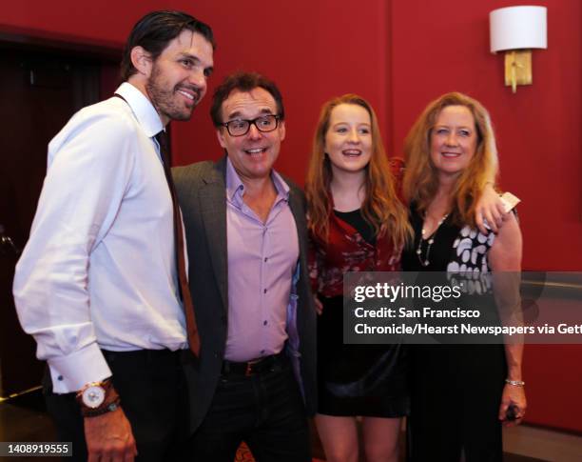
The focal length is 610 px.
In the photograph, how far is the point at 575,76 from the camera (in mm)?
3037

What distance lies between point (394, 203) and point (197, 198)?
750 millimetres

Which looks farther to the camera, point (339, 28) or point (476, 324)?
point (339, 28)

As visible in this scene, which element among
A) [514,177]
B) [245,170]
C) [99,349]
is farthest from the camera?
[514,177]

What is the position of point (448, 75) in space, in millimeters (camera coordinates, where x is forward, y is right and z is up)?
(3406, 878, 864)

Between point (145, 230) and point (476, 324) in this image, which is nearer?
point (145, 230)

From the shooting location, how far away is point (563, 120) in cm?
309

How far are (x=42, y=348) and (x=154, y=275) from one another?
0.30 metres

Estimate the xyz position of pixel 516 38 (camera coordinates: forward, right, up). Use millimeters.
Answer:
(3008, 1112, 946)

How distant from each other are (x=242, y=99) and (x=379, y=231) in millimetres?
667

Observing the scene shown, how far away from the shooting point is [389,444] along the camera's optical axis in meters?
2.21

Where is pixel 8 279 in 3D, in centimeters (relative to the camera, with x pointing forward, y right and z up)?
(405, -187, -32)

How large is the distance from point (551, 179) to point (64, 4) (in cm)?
305

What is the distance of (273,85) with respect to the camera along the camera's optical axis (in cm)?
213

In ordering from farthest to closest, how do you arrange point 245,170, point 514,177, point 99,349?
1. point 514,177
2. point 245,170
3. point 99,349

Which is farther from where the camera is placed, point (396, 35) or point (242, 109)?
point (396, 35)

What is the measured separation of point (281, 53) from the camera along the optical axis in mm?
4082

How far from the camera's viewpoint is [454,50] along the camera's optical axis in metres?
3.38

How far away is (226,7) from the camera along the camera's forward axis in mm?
4320

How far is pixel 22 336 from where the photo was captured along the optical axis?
416 centimetres

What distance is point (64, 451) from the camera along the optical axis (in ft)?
4.82

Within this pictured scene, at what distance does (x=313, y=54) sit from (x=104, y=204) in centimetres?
283

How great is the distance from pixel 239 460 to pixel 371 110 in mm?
1920
